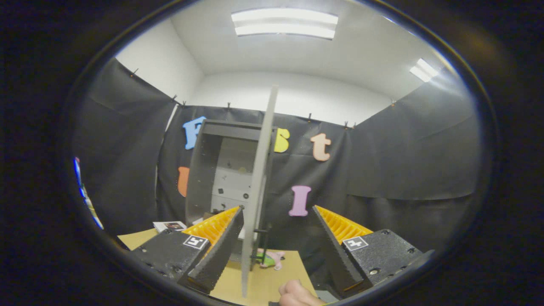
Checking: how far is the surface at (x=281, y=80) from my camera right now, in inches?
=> Looks like 66.3 in.
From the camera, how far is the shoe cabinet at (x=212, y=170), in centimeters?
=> Its depth is about 79.9 cm.
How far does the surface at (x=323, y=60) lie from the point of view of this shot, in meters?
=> The surface at (x=323, y=60) sits about 1.403 m away.
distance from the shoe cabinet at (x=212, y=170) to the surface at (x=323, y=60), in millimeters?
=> Roughly 2070 mm.
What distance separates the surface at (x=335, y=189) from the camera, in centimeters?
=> Maybe 102.3 cm.
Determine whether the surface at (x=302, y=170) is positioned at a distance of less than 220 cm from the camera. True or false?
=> true
